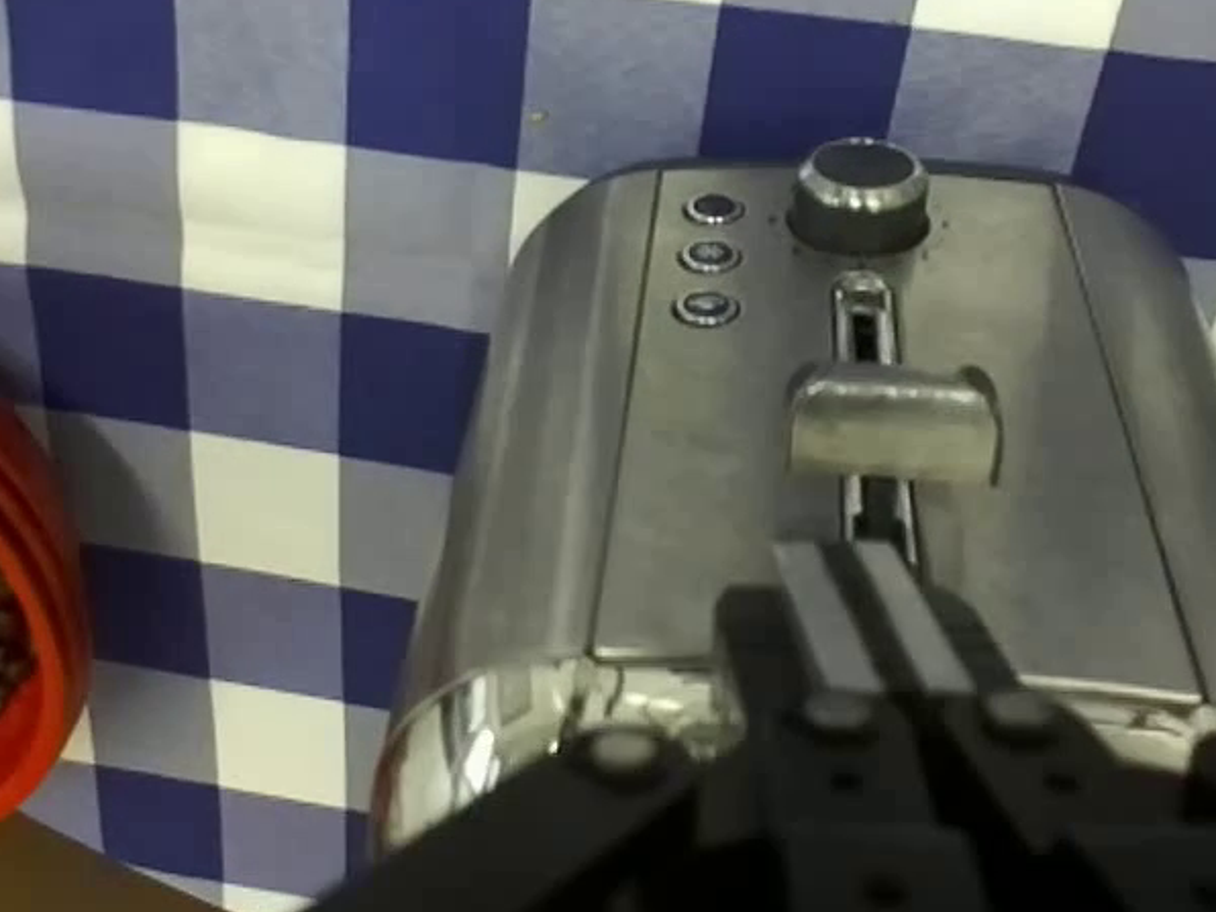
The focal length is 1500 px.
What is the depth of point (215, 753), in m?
0.461
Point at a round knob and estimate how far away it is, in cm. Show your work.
Pixel: (855, 211)
Edges: (794, 196), (925, 196)
Size in the image = 925 - 794 = 131 px
Physical size ≈ 2.4 cm
Distance from the camera = focal length × physical size / size in the image = 1500 × 2.4 / 131 = 27.5 cm
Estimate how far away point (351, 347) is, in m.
0.378
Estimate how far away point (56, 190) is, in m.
0.367
